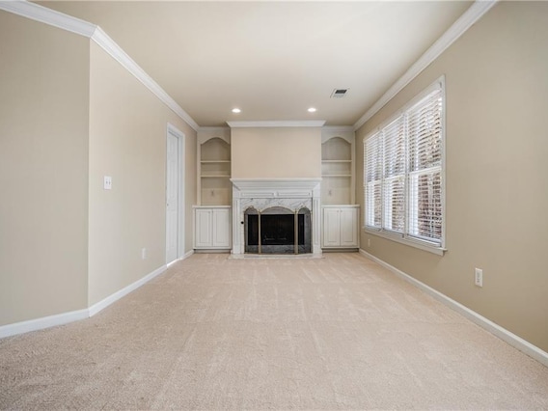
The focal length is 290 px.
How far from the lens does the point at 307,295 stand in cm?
295

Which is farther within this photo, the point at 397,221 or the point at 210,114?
the point at 210,114

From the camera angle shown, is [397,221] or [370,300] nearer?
[370,300]

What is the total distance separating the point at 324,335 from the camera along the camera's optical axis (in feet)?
6.74

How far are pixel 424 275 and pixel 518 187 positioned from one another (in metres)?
1.46

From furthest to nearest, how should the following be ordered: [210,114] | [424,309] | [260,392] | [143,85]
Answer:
[210,114], [143,85], [424,309], [260,392]

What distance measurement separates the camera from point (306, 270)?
410 cm

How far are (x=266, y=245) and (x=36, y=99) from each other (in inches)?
158

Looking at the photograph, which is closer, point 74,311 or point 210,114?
point 74,311

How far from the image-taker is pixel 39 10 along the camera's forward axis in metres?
2.14

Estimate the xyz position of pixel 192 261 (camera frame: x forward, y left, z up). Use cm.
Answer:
(472, 132, -91)

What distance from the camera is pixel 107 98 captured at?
267 centimetres

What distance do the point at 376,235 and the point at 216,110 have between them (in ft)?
10.6

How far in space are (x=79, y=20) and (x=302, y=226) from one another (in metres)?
4.20

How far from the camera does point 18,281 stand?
83.2 inches

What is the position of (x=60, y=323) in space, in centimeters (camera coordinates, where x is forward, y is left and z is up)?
(226, 165, -91)

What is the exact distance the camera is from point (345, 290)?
10.2ft

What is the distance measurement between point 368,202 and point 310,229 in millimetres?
1149

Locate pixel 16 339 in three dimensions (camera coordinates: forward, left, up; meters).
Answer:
(2.01, 1.77, -0.92)

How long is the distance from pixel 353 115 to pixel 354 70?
5.89 ft

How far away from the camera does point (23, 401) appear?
1371 mm

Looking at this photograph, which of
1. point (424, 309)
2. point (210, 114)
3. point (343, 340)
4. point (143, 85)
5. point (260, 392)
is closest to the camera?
point (260, 392)

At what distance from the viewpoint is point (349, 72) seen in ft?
10.8
